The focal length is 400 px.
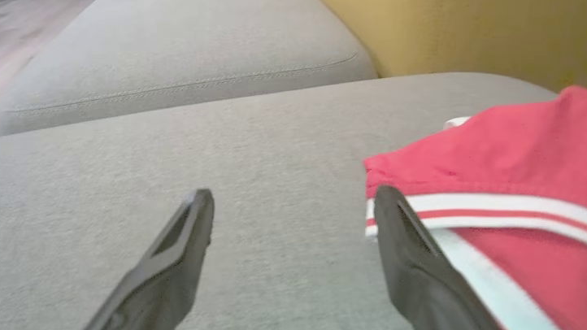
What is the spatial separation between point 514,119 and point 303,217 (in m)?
0.12

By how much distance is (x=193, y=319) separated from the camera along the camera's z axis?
17.7 centimetres

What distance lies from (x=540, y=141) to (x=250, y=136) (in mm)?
196

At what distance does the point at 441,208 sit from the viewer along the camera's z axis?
16.9 cm

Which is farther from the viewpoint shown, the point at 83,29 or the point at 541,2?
the point at 83,29

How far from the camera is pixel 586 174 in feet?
0.52

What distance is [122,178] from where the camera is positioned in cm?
26.9

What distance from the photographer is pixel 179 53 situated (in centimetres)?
56.2

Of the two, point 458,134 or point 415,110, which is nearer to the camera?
point 458,134

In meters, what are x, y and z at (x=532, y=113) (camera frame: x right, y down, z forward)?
(0.107, -0.023, 0.180)

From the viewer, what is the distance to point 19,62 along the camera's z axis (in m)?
1.76

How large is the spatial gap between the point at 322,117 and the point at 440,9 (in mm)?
276

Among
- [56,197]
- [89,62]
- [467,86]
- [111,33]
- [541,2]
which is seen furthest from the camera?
[111,33]

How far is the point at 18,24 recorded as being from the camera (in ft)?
7.75

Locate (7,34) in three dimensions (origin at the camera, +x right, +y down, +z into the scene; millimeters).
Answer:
(-1616, -739, 2213)

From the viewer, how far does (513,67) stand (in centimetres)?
53.4

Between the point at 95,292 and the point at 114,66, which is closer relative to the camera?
the point at 95,292

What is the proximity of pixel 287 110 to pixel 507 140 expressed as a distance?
20.4 cm

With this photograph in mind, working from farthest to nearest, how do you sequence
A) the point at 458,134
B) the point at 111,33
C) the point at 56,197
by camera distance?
the point at 111,33
the point at 56,197
the point at 458,134

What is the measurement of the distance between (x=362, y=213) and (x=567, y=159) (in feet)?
0.33

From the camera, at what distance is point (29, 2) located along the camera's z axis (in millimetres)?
2961

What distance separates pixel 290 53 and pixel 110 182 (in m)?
0.36

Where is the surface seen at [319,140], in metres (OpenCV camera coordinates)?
(0.019, -0.018, 0.297)
